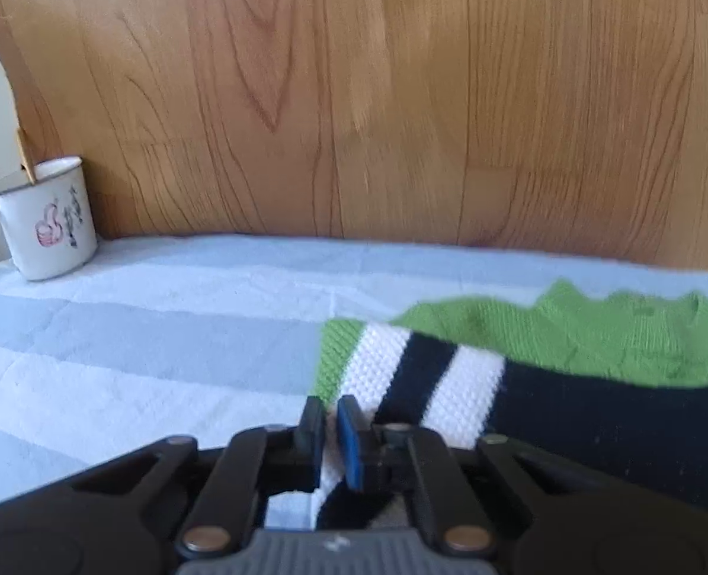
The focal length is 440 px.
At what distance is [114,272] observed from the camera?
1.001 feet

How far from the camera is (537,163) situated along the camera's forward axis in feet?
0.915

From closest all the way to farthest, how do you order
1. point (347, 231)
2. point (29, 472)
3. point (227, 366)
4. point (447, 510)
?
1. point (447, 510)
2. point (29, 472)
3. point (227, 366)
4. point (347, 231)

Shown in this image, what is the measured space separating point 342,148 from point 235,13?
0.122 m

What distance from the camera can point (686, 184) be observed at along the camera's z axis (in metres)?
0.268

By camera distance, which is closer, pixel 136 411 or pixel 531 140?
pixel 136 411

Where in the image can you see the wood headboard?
(385, 74)

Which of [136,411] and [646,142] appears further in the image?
[646,142]

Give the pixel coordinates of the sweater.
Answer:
(622, 401)

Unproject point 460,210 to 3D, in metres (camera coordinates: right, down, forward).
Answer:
(0.075, -0.054, 0.302)

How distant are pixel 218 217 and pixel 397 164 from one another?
0.467 feet

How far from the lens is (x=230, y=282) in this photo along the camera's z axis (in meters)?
0.288

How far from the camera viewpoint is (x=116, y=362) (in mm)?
220

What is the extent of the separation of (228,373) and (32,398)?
11.7cm

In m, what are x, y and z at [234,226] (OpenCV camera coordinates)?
(-0.092, -0.047, 0.333)

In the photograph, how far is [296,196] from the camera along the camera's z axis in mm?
314

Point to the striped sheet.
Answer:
(89, 347)

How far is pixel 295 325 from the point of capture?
24.7 centimetres

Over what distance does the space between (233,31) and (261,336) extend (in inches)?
8.00

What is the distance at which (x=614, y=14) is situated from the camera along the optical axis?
219 millimetres
